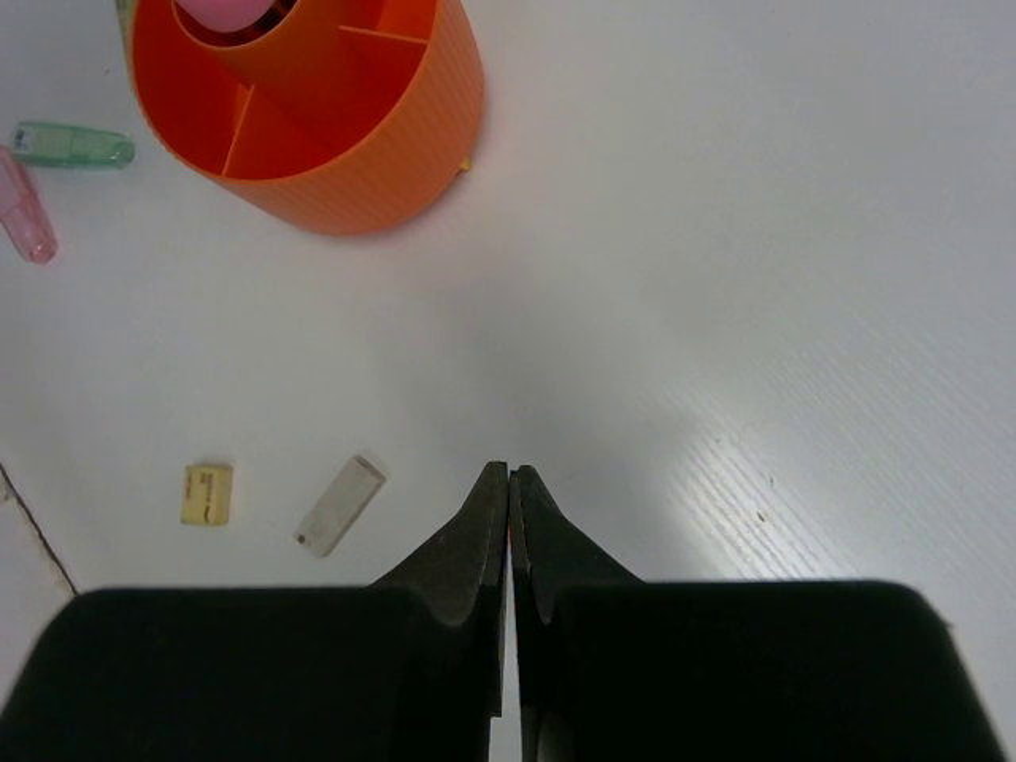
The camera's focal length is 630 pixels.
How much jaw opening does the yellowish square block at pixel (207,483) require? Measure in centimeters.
2.4
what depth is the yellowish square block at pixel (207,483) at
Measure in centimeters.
34.4
